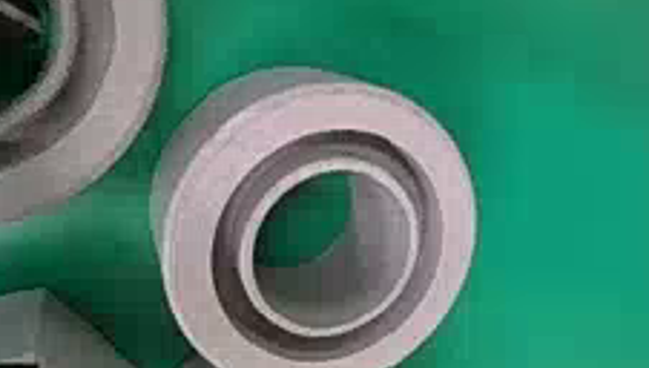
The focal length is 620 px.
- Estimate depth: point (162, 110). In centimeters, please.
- About 20.9 centimeters.
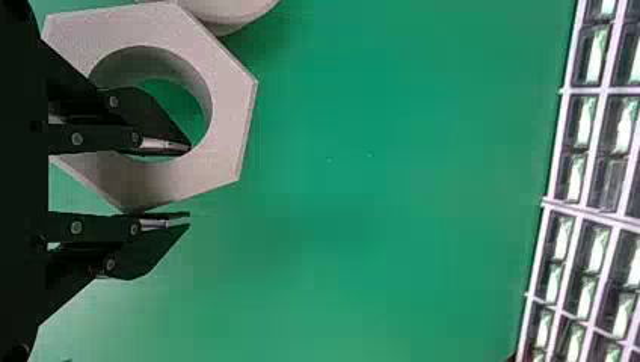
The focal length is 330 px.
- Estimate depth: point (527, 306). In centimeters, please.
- About 54.4 centimeters.
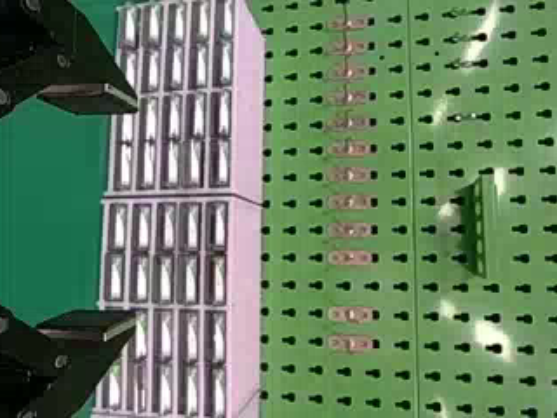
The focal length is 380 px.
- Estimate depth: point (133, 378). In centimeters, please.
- About 57.5 centimeters.
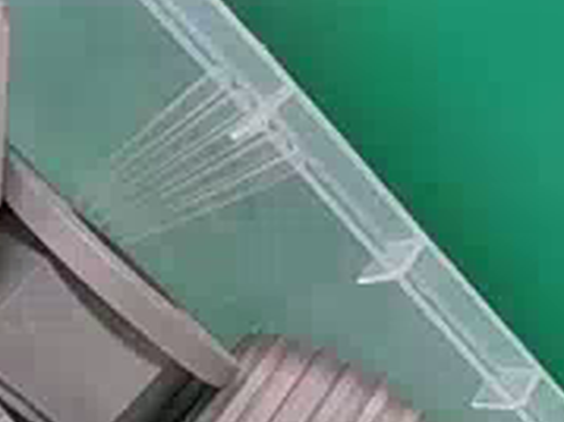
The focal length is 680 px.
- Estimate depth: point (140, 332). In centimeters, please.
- About 18.4 centimeters.
